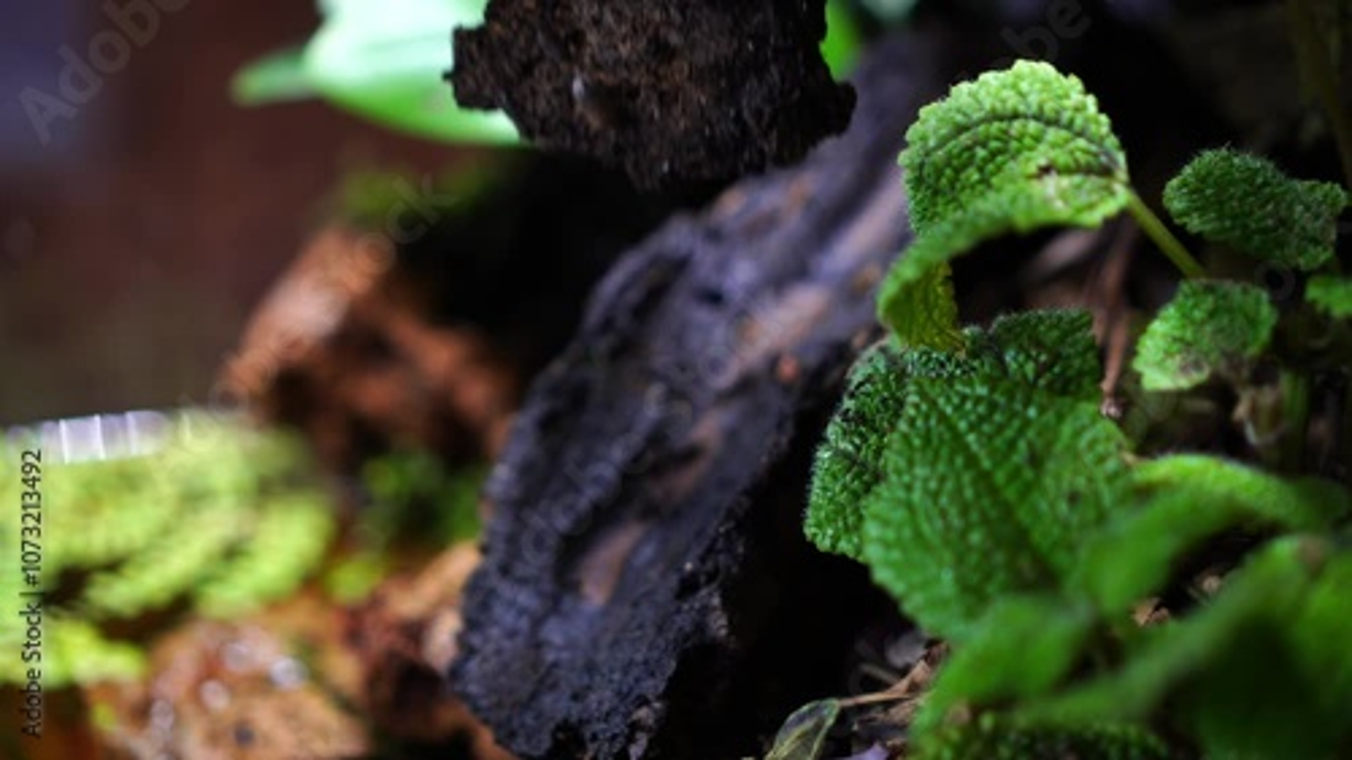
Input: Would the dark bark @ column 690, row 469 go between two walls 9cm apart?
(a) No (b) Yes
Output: b
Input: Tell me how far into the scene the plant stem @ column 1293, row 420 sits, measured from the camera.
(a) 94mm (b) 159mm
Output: b
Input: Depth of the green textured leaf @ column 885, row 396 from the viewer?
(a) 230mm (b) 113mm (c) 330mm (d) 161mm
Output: d
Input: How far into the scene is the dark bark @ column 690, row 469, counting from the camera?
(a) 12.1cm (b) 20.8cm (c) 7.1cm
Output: b
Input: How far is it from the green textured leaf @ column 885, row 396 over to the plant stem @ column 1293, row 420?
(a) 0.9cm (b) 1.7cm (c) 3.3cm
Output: c
